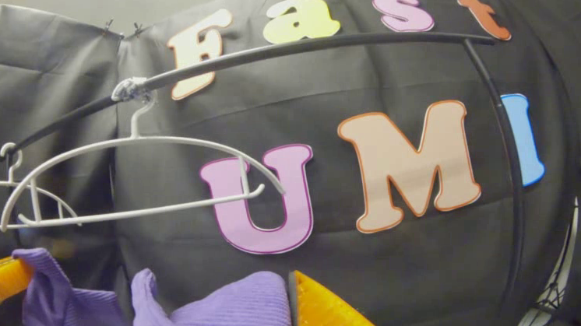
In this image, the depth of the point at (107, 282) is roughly 47.1 centimetres.
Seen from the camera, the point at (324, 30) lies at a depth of 66.7 centimetres.
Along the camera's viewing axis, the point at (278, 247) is 57.1 centimetres out.
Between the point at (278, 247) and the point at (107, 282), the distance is 50.2 centimetres.
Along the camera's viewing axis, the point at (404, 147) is 53.1 centimetres out.
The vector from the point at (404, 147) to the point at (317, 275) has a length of 40.3 centimetres.
